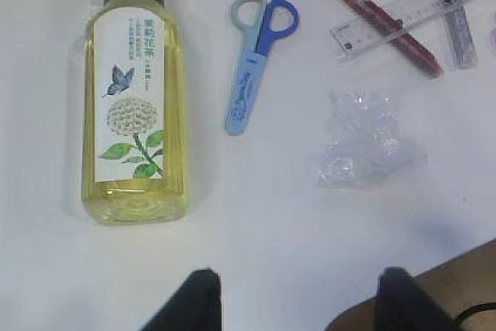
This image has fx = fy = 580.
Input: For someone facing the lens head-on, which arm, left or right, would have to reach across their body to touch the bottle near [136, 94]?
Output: left
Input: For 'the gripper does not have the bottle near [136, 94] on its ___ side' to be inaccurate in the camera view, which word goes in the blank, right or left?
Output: left
